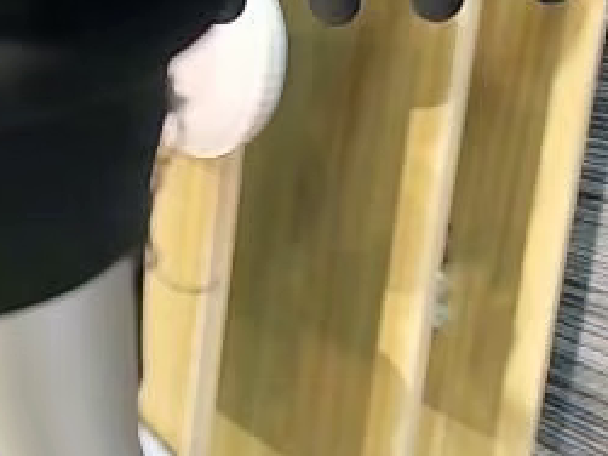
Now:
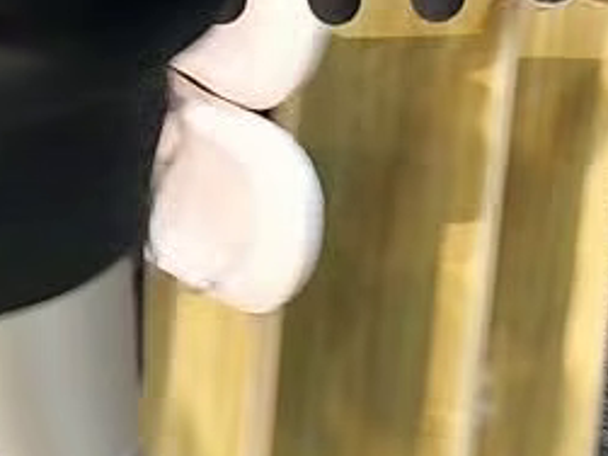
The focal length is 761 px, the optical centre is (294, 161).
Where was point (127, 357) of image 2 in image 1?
on the gripper
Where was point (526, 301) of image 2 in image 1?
[489, 207]
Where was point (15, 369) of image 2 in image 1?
on the gripper
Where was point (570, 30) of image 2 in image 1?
out of view
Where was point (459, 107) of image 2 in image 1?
out of view
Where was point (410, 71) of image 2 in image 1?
out of view
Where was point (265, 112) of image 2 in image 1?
out of view
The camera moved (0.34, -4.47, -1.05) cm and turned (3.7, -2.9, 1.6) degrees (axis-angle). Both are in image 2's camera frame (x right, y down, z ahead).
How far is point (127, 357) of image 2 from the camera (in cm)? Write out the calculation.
Match in image 1: it moves with the camera, so can't triangulate
Estimated depth ≈ 7.2 cm
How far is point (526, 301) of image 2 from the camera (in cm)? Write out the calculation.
Match in image 1: (489, 207)
Lens distortion: small
Corrected for the turn = (489, 207) rotated by (-3.7, 2.9, -1.6) degrees = (534, 251)
Disparity in y = 251 - 301 = -50 px
Pixels from centre = 251 - 161 = 90 px
Depth = (focal length * move down - pixels from centre * move ahead) / disparity = (761 * (-4.47) - 90 * (-1.05)) / (-50) = (-3401.67 - (-94.5)) / (-50) = -3307.17 / (-50) = 66.1 cm
